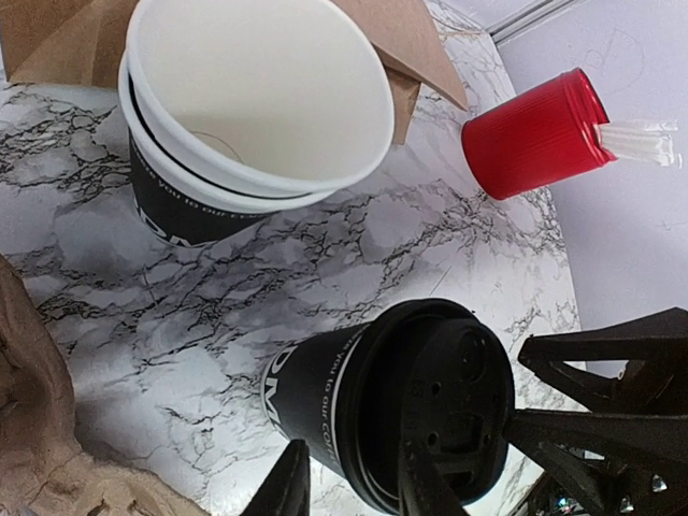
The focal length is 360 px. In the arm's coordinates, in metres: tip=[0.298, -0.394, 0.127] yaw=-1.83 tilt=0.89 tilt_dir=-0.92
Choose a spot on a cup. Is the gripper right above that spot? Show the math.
Cup: at (421, 373)
Spot straight below the gripper: (326, 443)
Offset right in the picture ≈ 0.025 m
Offset up in the picture ≈ 0.022 m
Picture right, in the arm's axes = (cos(yaw), sin(yaw)) = (cos(-1.83), sin(-1.83)) = (-0.256, -0.967)
Picture up, in the arm's axes = (-sin(yaw), cos(yaw)) = (0.967, -0.256)
Move = offset right × picture right + offset up × picture up = 0.025 × (-0.256, -0.967) + 0.022 × (0.967, -0.256) = (0.015, -0.030) m
Goal = tip + move = (0.298, -0.394) + (0.015, -0.030) = (0.313, -0.424) m
Distance to move = √(0.015² + (-0.030)²) = 0.034 m
Lined up (within 0.02 m)? 0.034 ≥ 0.02, so no
